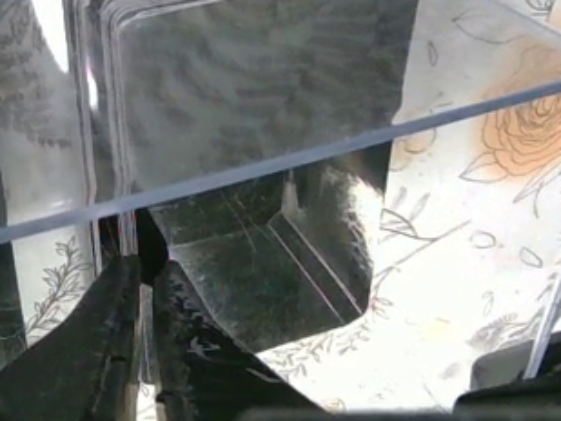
Looking through the camera, point (398, 383) is about 25 cm away.
From where the picture was taken, point (284, 403) is about 8 cm away.
The distance from the camera to point (28, 22) is 12 cm.
Of point (534, 396) and point (77, 358), the one in front from the camera's view is point (77, 358).
Of point (405, 381) and point (59, 44), the lower depth value goes to point (59, 44).
